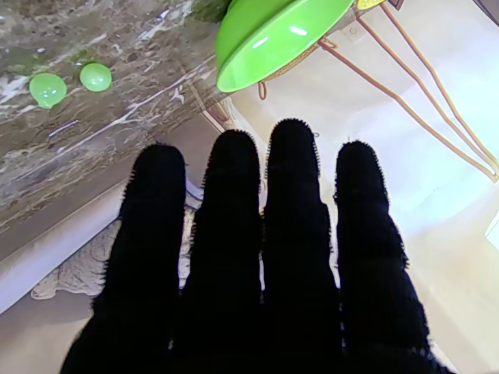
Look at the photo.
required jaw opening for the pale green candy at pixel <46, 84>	0.8 in
